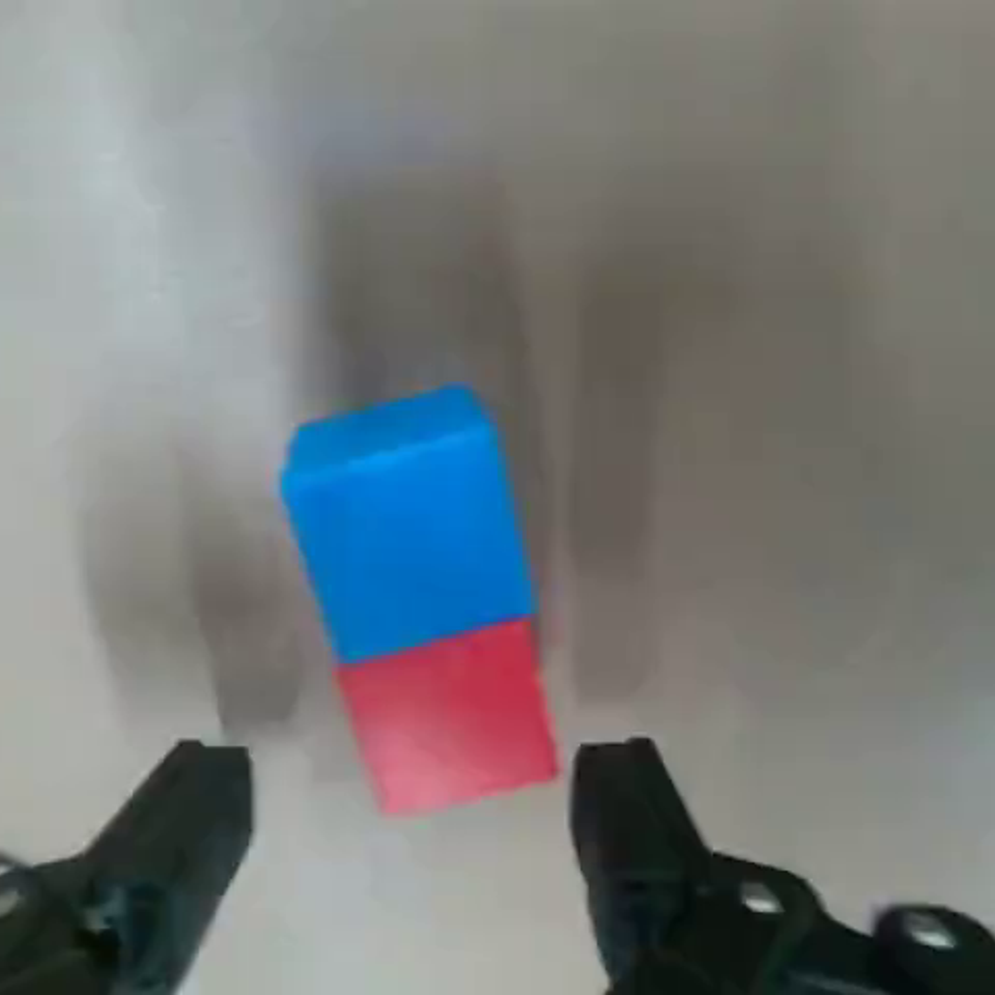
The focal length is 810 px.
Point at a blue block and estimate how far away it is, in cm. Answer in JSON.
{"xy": [401, 523], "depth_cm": 13.0}
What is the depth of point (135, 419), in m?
0.156
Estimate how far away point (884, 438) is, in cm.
17.1
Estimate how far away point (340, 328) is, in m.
0.153
